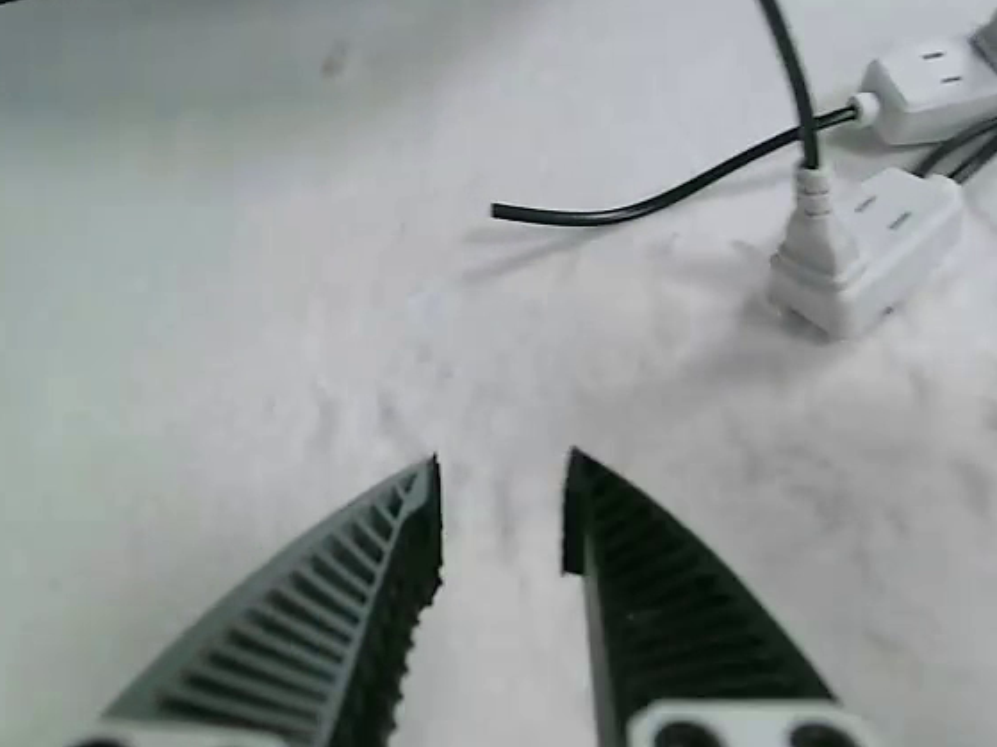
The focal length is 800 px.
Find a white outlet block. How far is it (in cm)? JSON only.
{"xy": [931, 88], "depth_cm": 25.0}
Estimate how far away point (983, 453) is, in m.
0.207
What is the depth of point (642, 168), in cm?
28.9
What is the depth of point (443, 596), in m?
0.218
